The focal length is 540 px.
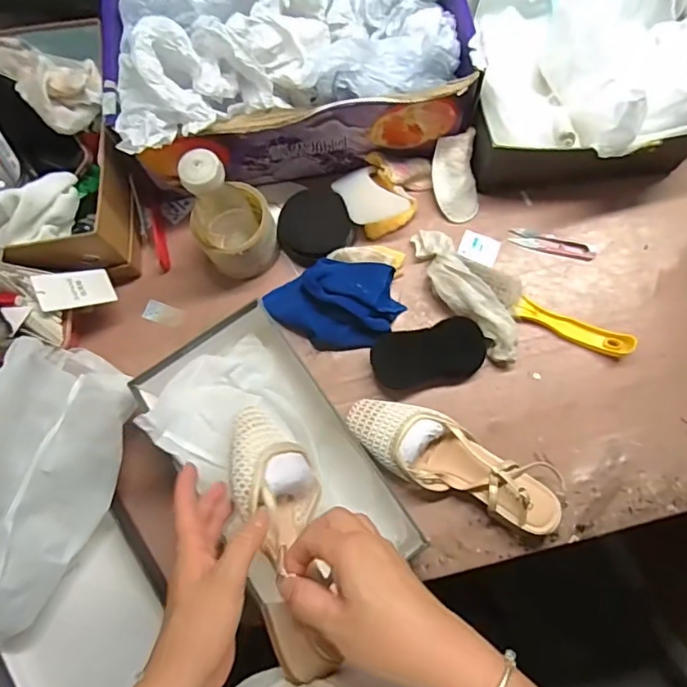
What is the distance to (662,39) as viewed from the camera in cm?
58.5

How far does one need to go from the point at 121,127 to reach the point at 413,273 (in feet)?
1.16

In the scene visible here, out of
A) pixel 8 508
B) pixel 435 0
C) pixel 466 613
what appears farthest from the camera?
pixel 466 613

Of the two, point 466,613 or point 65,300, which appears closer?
point 65,300

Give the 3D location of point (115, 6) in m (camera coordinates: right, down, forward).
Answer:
(-0.255, -0.378, 0.603)

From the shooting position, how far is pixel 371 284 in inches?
24.25

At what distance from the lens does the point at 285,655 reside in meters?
0.41

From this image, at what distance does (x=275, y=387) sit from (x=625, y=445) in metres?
0.39

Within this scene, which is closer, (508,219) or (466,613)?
(508,219)

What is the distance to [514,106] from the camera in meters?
0.62

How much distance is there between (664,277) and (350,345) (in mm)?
387

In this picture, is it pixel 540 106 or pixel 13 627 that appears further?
pixel 540 106

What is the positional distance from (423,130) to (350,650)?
1.733 ft

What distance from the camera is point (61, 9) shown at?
76.3cm

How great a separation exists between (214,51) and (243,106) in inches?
2.58

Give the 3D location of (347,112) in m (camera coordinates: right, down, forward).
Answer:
(0.005, -0.250, 0.576)

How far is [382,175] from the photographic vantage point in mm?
648

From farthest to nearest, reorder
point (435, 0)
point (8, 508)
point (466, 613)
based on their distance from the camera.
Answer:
point (466, 613)
point (435, 0)
point (8, 508)

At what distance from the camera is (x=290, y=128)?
584mm

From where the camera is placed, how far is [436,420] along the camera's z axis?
573mm

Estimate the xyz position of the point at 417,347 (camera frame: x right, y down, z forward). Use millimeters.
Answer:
(84, 4, 614)

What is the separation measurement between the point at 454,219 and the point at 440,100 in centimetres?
14.5

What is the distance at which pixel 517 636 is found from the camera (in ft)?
4.15
